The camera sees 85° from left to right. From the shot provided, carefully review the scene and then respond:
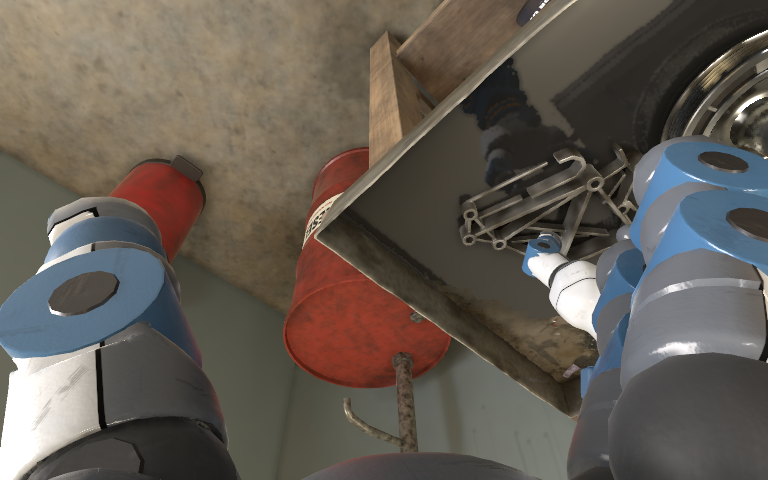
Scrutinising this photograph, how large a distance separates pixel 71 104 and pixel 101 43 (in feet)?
0.75

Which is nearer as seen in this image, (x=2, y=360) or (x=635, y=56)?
(x=635, y=56)

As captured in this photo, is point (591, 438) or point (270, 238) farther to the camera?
point (270, 238)

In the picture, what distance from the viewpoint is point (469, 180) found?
16.49 inches

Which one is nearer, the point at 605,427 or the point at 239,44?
the point at 605,427

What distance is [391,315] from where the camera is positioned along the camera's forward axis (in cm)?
95.0

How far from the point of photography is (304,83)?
1.23 meters

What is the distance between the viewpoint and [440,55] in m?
0.96

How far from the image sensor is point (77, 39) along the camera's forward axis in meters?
1.15

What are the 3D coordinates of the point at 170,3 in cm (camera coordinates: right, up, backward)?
(-55.5, 61.5, -109.8)

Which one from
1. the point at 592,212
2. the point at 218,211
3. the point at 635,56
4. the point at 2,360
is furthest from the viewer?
the point at 218,211

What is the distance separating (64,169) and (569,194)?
1.57 meters

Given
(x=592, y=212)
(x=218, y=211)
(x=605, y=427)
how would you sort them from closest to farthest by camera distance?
(x=605, y=427) → (x=592, y=212) → (x=218, y=211)

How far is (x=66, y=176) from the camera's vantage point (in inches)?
54.93

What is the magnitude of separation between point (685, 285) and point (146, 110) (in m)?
1.48

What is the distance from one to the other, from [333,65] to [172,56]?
0.45 metres

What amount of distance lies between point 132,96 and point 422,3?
0.87m

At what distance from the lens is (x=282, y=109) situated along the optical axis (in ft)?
4.18

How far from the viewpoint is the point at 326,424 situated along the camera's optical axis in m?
1.32

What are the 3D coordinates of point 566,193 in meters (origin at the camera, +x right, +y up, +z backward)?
(0.175, 0.045, -0.406)

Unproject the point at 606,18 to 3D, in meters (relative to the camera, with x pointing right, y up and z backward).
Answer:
(0.175, 0.175, -0.333)

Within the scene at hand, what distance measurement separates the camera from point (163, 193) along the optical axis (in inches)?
49.19

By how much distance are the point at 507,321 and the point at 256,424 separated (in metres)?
1.17
